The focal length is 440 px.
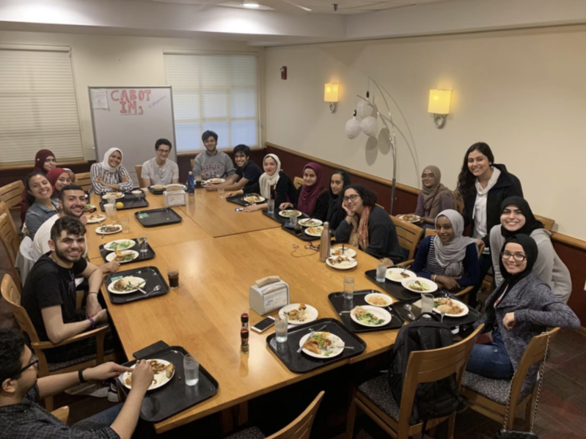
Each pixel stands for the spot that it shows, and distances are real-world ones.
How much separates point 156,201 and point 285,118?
144 inches

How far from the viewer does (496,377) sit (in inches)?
91.6

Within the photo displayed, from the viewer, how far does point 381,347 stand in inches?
85.4

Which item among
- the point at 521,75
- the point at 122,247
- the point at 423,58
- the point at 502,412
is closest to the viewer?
the point at 502,412

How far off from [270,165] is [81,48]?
390 cm

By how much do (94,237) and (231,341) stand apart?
6.49ft

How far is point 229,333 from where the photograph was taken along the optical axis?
226cm

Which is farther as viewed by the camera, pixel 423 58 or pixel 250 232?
pixel 423 58

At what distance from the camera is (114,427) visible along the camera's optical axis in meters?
1.66

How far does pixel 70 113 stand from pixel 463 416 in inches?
261

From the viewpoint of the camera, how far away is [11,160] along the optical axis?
257 inches

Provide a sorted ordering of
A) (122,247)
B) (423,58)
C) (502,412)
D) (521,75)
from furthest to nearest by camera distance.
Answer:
(423,58) > (521,75) > (122,247) > (502,412)

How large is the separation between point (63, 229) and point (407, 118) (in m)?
3.97

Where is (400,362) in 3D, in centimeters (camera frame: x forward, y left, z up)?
(206, -51, -67)

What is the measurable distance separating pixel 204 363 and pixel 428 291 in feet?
4.66

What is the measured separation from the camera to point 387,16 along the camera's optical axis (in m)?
4.78

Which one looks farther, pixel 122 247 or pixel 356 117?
pixel 356 117

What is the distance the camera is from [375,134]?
560 centimetres

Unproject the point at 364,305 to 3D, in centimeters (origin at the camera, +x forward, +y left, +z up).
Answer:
(254, -42, -50)

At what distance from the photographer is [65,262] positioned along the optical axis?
8.24 feet

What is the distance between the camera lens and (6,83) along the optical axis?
622 centimetres

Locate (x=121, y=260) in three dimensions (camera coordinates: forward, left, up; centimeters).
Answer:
(304, 119, -29)

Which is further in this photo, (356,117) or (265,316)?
(356,117)
